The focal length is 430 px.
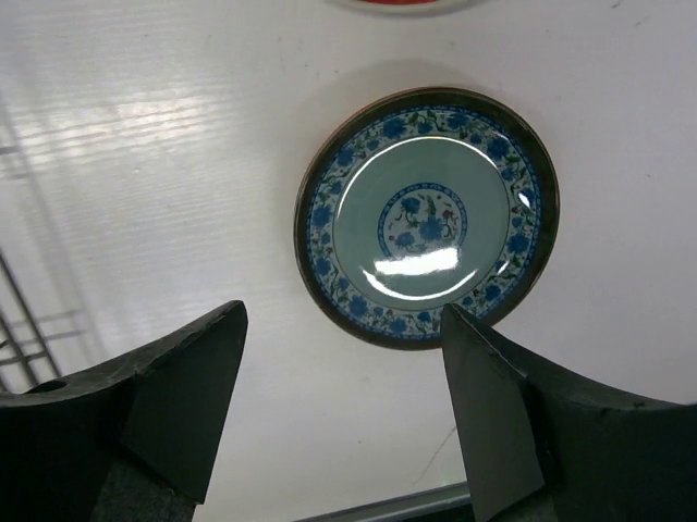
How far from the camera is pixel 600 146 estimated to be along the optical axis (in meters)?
0.261

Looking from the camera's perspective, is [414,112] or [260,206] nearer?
[414,112]

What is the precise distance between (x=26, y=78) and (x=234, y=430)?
23.7 cm

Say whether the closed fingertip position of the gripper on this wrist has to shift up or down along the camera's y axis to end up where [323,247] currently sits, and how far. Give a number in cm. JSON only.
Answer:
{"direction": "up", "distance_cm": 2.5}

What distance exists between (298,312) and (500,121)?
0.162 metres

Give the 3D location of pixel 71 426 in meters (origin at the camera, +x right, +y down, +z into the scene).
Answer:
(-0.042, 0.025, 0.061)

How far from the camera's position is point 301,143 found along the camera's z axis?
235 millimetres

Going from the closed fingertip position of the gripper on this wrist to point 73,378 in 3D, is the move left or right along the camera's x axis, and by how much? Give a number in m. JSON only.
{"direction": "left", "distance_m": 0.049}

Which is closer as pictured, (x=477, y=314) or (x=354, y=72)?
(x=354, y=72)

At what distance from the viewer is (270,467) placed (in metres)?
0.310

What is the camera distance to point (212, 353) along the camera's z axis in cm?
11.9

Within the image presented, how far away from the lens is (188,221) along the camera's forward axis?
0.790 feet

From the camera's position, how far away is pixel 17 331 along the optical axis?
0.246 metres

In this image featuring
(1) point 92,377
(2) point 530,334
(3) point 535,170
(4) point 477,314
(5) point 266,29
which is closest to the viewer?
(1) point 92,377

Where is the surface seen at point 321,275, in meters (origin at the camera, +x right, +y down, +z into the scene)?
(-0.021, 0.010, 0.247)

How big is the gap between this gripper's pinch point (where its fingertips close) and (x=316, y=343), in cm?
13.7

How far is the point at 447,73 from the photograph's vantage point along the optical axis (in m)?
0.233

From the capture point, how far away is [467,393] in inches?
4.51

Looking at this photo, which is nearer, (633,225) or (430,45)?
(430,45)

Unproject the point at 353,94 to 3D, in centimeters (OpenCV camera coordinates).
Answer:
(-0.3, -8.8, 23.0)

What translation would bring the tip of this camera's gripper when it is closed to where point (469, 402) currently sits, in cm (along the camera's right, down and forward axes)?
(3.5, 1.9, -3.7)

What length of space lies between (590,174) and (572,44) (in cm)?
7.8

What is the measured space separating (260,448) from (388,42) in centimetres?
27.5

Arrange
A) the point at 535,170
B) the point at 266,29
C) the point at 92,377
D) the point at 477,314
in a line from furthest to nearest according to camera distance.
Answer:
the point at 477,314
the point at 535,170
the point at 266,29
the point at 92,377

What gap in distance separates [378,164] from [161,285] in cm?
14.5

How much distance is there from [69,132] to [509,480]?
24.7 centimetres

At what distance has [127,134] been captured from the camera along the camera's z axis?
8.70 inches
